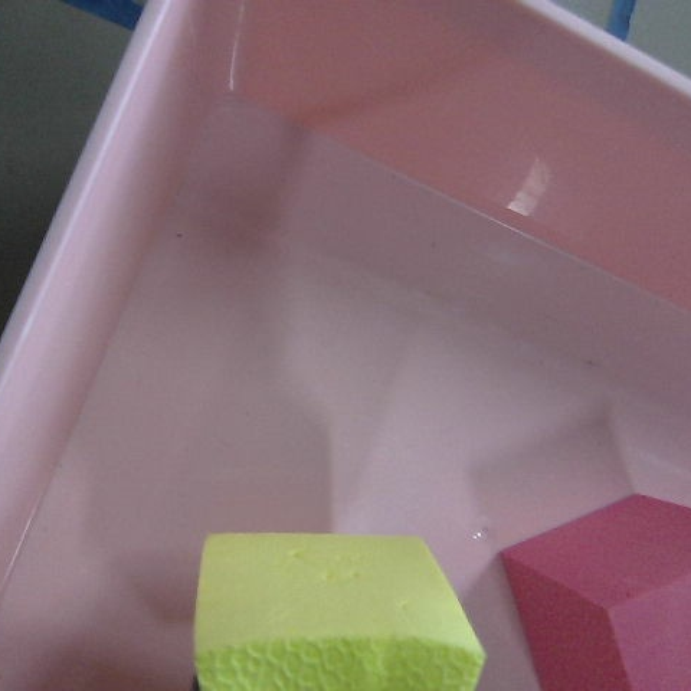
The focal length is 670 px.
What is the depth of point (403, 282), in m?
0.25
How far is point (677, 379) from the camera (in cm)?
26.7
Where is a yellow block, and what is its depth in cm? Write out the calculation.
Pixel: (331, 612)
Edges: (196, 612), (464, 612)
Size in the image = 464 − 196 = 268 px
True size ≈ 6.1 cm
Depth = focal length × true size ÷ size in the image = 670 × 6.1 ÷ 268 = 15.2 cm
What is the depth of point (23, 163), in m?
0.23
